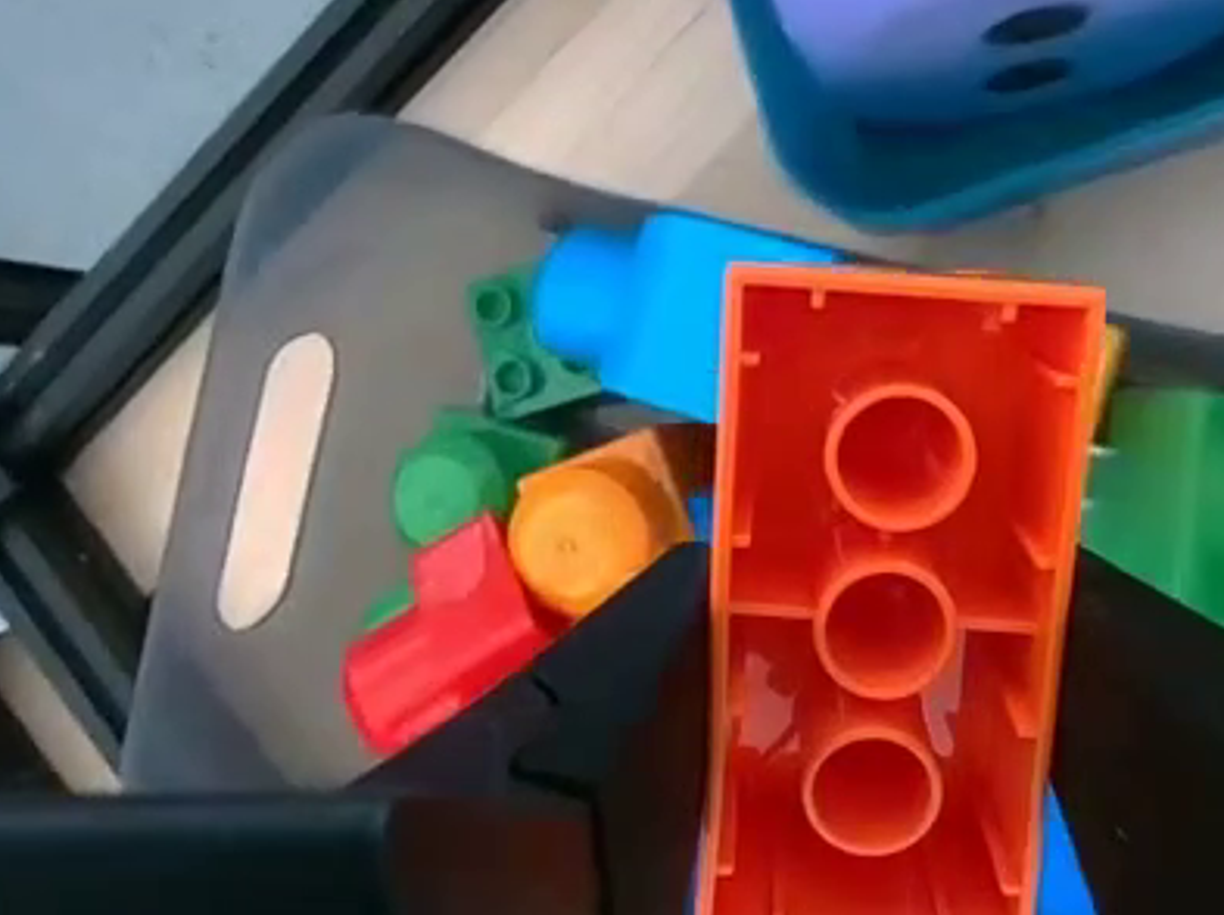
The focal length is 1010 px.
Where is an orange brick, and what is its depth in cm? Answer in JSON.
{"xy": [898, 589], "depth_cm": 9.5}
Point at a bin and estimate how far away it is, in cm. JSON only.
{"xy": [272, 434], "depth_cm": 18.5}
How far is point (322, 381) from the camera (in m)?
0.19
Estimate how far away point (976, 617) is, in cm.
9.0
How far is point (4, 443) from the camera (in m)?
0.25
